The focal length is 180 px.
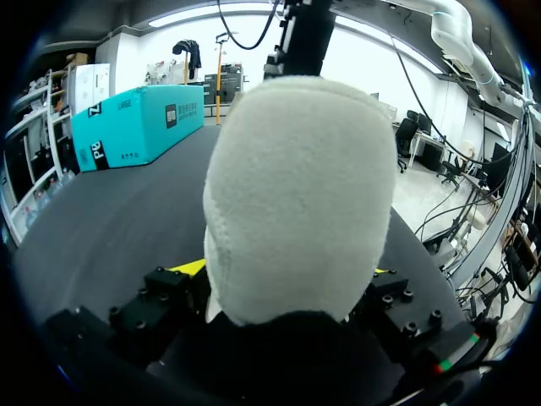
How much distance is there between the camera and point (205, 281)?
0.09m

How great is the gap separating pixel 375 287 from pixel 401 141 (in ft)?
10.30

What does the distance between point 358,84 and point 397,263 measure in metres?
3.56

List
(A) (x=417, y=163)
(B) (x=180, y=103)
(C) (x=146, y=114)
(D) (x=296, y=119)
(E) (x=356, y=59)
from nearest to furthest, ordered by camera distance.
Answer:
1. (D) (x=296, y=119)
2. (C) (x=146, y=114)
3. (B) (x=180, y=103)
4. (E) (x=356, y=59)
5. (A) (x=417, y=163)

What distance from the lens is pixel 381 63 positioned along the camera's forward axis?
7.286ft

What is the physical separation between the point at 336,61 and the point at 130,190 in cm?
345.7

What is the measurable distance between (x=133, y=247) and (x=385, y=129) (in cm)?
19.8

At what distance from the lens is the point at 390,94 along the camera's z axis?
8.420 feet

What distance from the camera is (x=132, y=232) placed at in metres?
0.14

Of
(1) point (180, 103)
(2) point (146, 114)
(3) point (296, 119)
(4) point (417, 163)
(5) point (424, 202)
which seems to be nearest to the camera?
(3) point (296, 119)

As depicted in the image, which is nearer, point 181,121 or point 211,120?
point 181,121

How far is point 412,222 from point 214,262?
197.0 cm

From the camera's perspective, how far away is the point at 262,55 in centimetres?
216.2

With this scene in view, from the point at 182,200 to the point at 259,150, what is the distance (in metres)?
0.19

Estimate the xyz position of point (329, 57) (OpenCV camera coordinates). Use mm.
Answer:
(956, -2458, 2267)

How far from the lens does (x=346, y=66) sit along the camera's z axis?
2.35 metres

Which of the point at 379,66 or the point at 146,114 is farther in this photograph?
the point at 379,66

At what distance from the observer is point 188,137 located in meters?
0.46

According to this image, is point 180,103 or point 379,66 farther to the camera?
point 379,66

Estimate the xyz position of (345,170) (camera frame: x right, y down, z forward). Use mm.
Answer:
(18, -7, 41)

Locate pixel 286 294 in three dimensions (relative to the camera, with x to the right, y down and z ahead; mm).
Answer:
(4, 29, 49)

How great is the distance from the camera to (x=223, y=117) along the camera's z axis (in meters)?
2.82

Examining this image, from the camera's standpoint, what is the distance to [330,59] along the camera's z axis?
2.29 m
